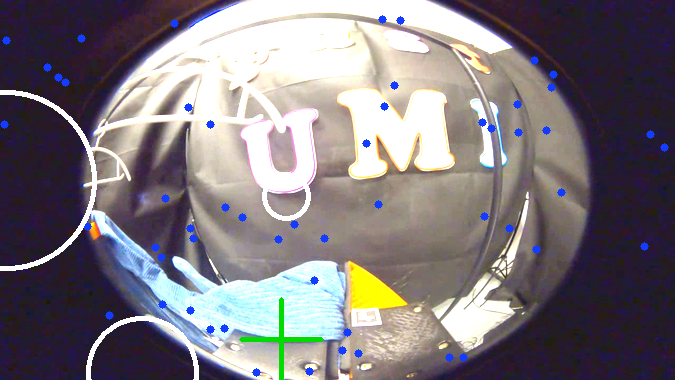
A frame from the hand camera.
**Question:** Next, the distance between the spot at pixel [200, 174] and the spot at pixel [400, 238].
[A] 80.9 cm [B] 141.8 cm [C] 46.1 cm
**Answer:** [A] 80.9 cm

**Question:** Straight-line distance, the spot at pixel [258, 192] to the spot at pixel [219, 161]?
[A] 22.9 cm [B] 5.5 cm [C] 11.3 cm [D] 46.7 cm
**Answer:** [A] 22.9 cm

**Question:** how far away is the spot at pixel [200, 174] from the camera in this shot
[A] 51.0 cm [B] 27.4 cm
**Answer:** [A] 51.0 cm

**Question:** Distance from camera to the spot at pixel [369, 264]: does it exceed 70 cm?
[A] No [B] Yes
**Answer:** [A] No

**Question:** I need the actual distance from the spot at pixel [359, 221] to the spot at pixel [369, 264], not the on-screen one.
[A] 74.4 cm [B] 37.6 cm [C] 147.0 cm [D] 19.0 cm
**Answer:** [D] 19.0 cm

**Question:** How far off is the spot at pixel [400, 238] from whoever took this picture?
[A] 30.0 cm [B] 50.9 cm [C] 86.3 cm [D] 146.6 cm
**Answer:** [B] 50.9 cm

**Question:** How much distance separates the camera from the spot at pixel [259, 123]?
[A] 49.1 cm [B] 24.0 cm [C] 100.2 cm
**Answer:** [A] 49.1 cm

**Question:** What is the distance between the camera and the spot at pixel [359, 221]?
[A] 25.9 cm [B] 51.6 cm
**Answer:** [B] 51.6 cm

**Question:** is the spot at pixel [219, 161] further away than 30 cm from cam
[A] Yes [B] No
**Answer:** [A] Yes

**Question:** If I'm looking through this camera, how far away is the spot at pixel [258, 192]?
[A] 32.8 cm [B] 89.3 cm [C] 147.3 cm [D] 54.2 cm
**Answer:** [D] 54.2 cm

